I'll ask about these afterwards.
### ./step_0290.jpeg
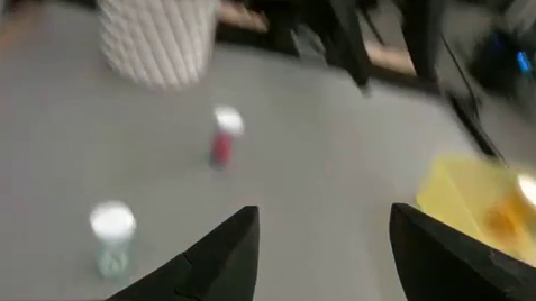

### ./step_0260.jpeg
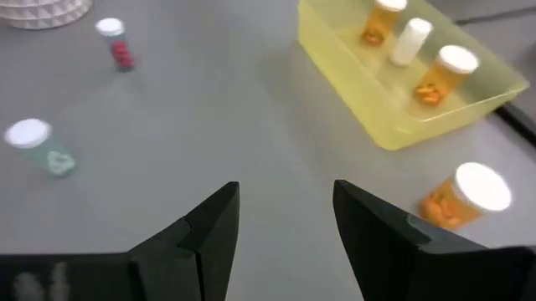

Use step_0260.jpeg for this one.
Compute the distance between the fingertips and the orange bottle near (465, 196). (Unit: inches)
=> 7.6 in
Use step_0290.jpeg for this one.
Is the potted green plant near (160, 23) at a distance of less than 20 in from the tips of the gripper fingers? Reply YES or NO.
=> YES
